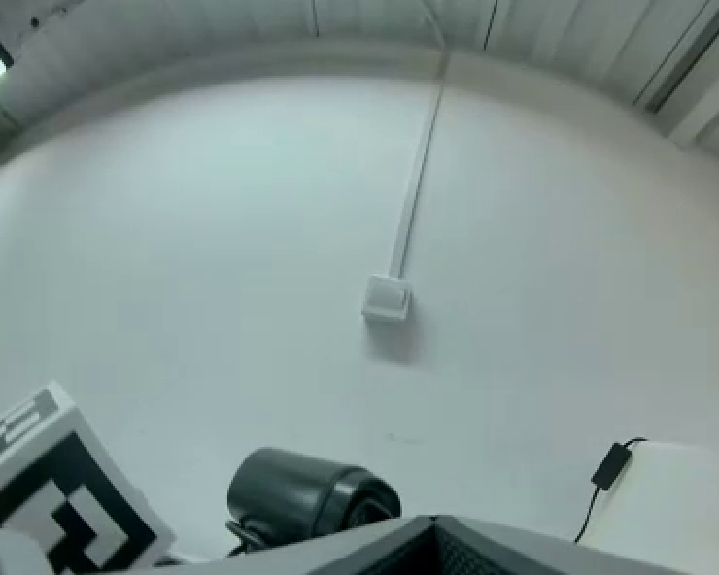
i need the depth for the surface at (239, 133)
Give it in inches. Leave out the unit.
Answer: 36.3
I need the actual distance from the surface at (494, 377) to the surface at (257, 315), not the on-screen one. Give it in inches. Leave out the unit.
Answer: 20.3
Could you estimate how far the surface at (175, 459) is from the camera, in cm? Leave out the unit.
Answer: 54.3
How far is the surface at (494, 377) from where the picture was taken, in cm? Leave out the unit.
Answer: 51.9
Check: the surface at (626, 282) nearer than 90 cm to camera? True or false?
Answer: True.
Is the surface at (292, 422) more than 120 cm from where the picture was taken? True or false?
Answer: False.
